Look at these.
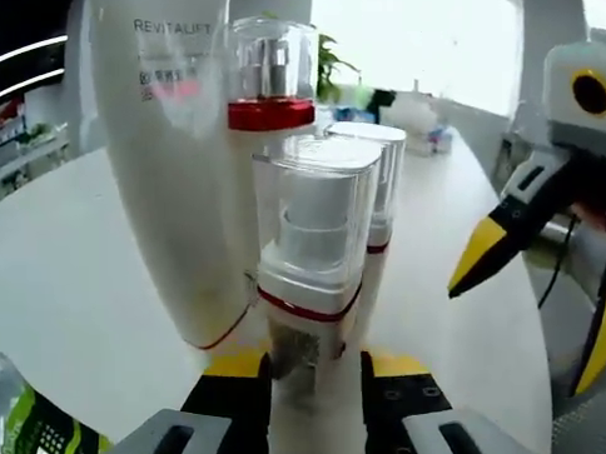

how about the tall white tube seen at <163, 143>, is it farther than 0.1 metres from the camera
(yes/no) No
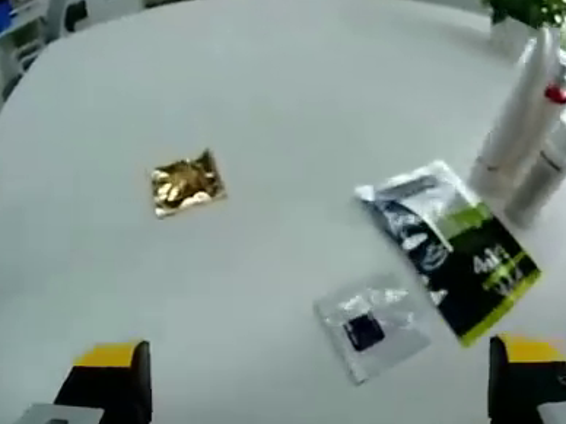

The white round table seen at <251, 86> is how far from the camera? Depth: 0.388 metres.
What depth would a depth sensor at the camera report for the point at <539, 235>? Roughly 0.241 metres from the viewpoint.
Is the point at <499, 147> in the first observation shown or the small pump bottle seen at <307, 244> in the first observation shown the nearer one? It's the small pump bottle seen at <307, 244> in the first observation shown.
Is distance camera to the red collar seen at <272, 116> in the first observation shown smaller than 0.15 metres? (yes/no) Yes
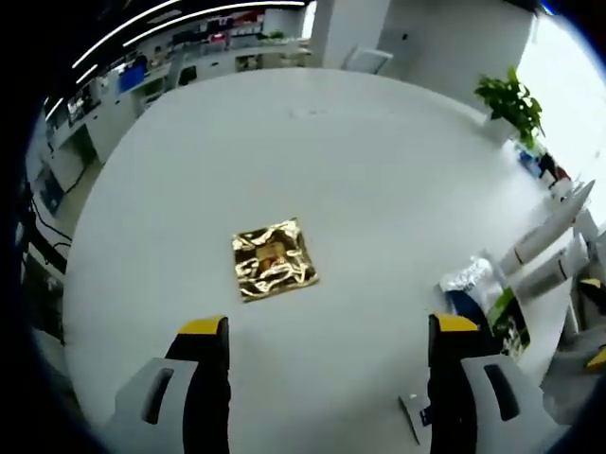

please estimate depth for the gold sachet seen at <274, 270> Its depth is about 0.160 metres.
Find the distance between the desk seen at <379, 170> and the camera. Depth: 0.253 metres.
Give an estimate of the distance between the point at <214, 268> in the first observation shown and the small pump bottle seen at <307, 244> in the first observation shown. Close to 0.054 metres.
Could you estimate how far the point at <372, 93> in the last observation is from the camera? Somewhere near 0.501 metres.
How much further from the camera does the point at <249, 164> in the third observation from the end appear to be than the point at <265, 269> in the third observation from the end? My estimate is 0.032 metres.
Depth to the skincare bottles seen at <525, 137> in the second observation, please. Roughly 0.219 metres from the viewpoint.
